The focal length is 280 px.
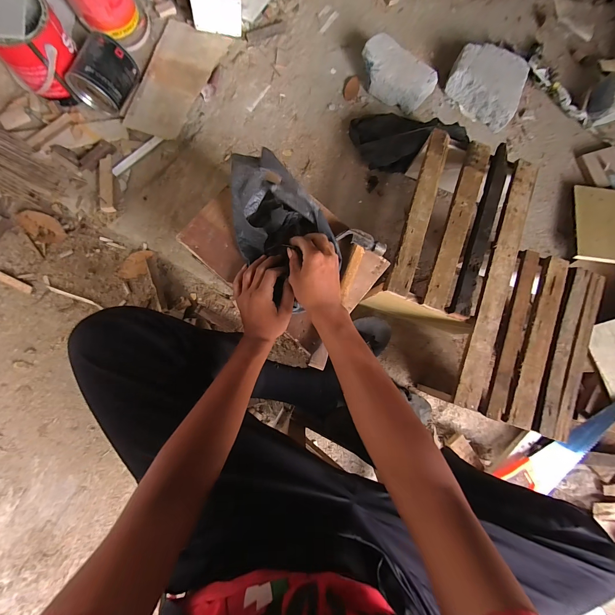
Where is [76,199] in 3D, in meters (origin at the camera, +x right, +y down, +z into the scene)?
(-0.566, -0.265, 0.692)

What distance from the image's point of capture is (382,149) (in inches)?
27.66

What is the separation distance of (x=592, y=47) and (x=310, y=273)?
1.285 m

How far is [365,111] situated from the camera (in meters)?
0.782

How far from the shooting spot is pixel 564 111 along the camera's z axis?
33.31 inches

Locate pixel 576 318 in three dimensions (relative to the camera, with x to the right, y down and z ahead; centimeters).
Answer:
(56.2, 2.3, 58.9)

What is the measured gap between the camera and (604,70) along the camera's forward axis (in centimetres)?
86.4

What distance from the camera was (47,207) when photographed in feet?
2.294

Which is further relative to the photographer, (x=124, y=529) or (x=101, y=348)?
(x=101, y=348)

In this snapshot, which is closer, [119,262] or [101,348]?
[101,348]

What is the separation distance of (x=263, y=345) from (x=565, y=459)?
835mm

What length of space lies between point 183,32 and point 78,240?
62.5 centimetres

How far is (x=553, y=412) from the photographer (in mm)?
569

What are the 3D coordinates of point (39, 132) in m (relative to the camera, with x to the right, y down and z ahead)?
(-0.643, -0.419, 0.678)

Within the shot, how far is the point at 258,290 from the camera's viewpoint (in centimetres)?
45.5

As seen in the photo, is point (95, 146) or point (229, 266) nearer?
point (229, 266)

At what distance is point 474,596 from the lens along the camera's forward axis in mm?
224

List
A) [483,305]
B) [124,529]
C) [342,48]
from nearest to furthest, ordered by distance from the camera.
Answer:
1. [124,529]
2. [483,305]
3. [342,48]

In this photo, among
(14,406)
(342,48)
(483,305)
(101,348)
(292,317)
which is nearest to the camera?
(101,348)

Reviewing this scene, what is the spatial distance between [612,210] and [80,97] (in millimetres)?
1405

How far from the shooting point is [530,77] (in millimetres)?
846

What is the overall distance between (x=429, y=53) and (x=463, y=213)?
0.600 m

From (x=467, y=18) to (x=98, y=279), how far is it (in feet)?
4.202
